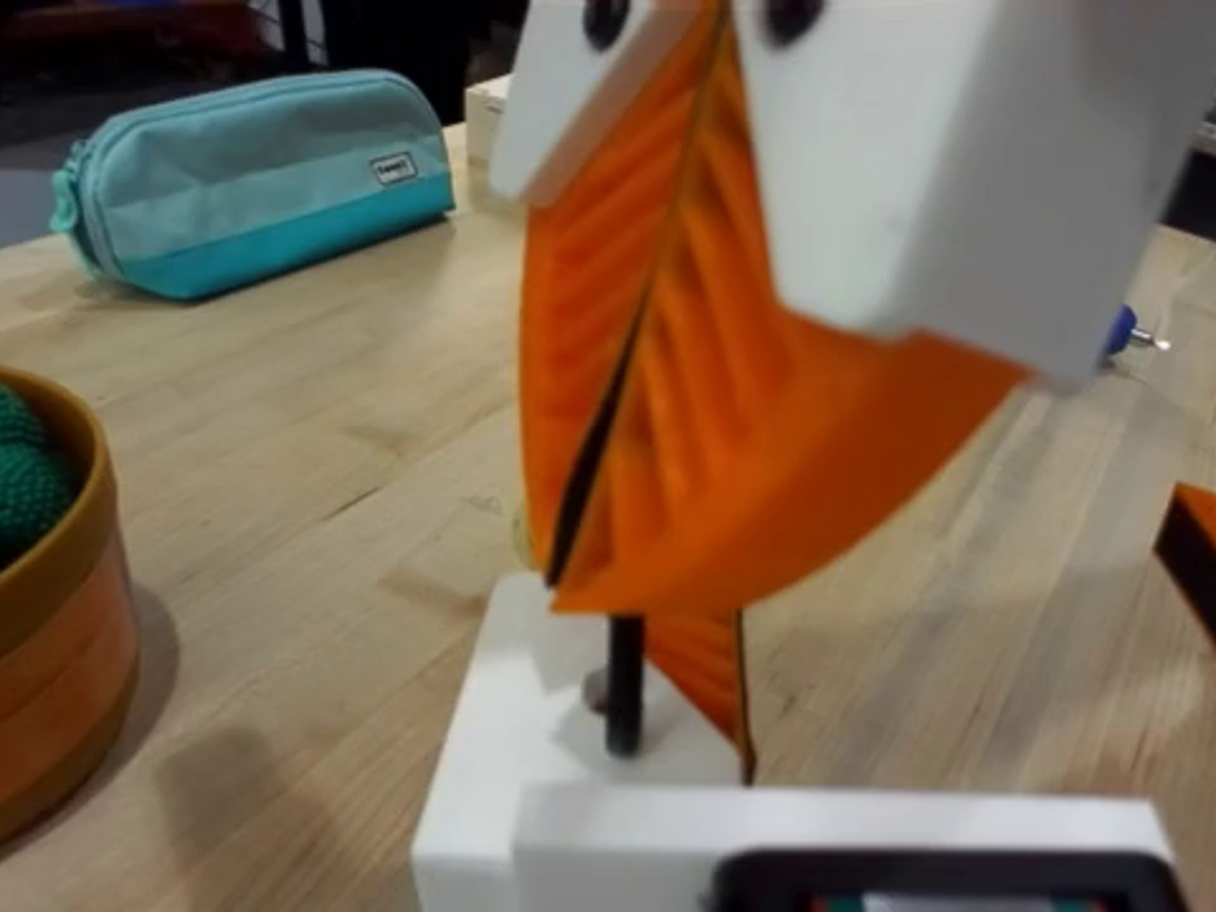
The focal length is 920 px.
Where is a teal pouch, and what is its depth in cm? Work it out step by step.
Position in the image: (252, 165)
Endpoints: (55, 230), (443, 141)
Span in the image = √((443 − 55)² + (230 − 141)²) = 398 px
Real span ≈ 22.1 cm
Distance = focal length × real span / span in the image = 920 × 22.1 / 398 = 51.1 cm
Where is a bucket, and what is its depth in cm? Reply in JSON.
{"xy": [34, 662], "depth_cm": 24.3}
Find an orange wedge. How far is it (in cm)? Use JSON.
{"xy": [690, 665], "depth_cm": 12.4}
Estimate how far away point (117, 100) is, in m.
2.624
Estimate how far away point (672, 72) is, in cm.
12.9
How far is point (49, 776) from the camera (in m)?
0.264
